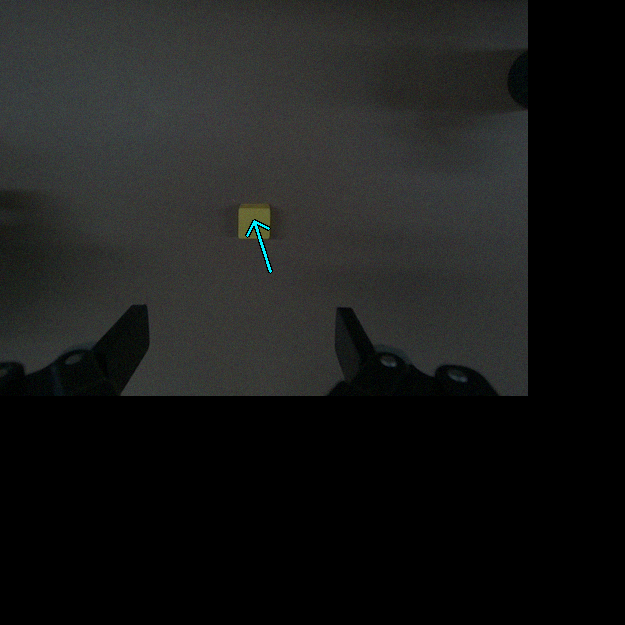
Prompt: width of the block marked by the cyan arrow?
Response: 4.9 centimeters

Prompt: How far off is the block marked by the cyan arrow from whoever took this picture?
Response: 50.4 centimeters

